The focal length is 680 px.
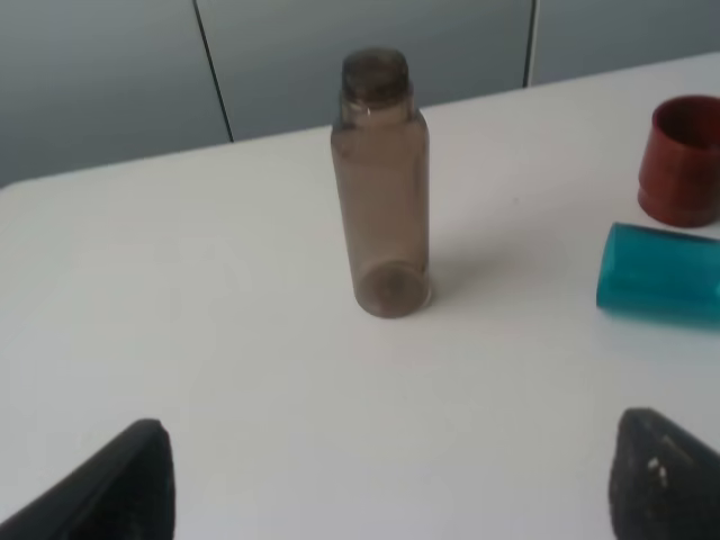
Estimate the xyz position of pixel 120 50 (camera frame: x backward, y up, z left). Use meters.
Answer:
(-0.745, 0.233, 0.256)

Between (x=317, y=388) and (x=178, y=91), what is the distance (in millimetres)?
443

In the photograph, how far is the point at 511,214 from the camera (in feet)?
2.01

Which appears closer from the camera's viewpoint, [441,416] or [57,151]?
[441,416]

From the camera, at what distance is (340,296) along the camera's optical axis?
560 millimetres

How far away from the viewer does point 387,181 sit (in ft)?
1.42

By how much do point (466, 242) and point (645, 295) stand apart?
16.3cm

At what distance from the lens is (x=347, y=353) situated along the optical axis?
51.7cm

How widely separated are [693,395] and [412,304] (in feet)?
0.67

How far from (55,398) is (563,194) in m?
0.46

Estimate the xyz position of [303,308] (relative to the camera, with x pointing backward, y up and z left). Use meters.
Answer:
(-0.553, -0.034, 0.045)

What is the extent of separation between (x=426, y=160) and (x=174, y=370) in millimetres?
246

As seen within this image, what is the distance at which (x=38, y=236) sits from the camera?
0.64m

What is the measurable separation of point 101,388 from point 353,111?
0.28 m

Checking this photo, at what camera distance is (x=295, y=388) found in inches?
19.56

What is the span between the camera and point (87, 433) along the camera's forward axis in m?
0.48

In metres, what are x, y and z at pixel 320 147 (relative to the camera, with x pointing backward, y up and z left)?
(-0.713, 0.123, 0.040)

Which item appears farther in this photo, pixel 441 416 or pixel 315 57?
pixel 315 57

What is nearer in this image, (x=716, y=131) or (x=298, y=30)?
(x=716, y=131)

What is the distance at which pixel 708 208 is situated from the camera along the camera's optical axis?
0.55m

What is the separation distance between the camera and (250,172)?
27.20 inches
